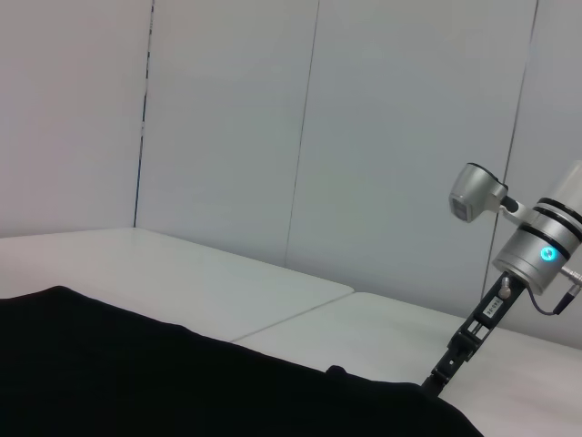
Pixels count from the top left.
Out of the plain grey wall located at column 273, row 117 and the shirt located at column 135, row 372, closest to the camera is the shirt.
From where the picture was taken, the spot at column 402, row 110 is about 946 mm away.
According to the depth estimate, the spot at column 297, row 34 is 1021 mm from the camera.
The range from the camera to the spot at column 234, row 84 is 1088 mm.
